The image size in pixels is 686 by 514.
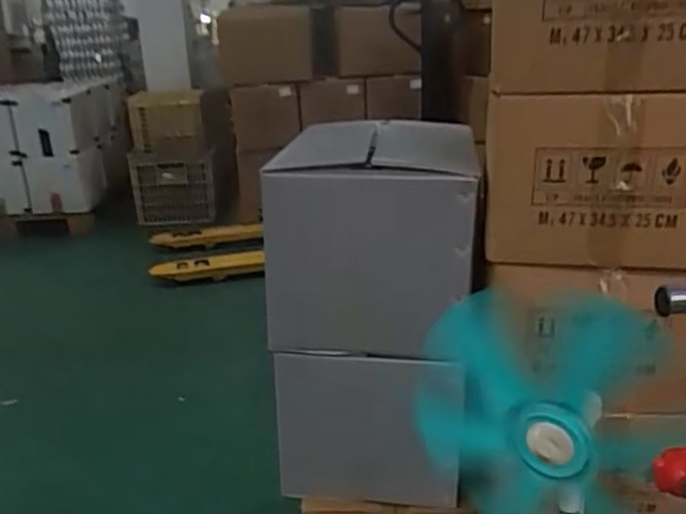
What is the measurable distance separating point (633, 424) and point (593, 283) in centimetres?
24.1

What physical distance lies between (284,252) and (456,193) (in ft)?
0.978

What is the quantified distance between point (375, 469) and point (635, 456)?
0.455 meters

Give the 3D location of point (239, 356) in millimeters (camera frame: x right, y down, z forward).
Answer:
(-336, 325, 2252)

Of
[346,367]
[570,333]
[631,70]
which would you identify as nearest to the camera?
[631,70]

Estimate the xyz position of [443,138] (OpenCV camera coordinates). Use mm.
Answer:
(188, -220, 1373)

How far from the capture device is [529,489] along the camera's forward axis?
2.960 feet

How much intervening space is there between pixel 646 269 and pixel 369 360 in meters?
0.456

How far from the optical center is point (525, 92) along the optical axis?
106.1cm

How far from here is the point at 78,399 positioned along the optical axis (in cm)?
232.9

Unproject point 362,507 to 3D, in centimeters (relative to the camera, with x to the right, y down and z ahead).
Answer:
(3.7, 46.5, 127.2)

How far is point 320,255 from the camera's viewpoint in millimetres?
1172

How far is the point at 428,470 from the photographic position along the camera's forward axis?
128.2 cm

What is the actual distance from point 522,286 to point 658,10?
16.12 inches

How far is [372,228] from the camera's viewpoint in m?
1.138

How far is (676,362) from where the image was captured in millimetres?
1113

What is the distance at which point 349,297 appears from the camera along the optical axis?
118.8 centimetres

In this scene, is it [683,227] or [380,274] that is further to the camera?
[380,274]

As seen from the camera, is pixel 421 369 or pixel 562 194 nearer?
pixel 562 194

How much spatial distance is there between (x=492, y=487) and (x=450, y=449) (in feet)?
0.986

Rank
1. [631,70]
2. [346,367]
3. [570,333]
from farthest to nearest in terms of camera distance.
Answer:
1. [346,367]
2. [570,333]
3. [631,70]

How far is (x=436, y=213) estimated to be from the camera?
110.3 centimetres

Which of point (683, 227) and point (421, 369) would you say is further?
point (421, 369)
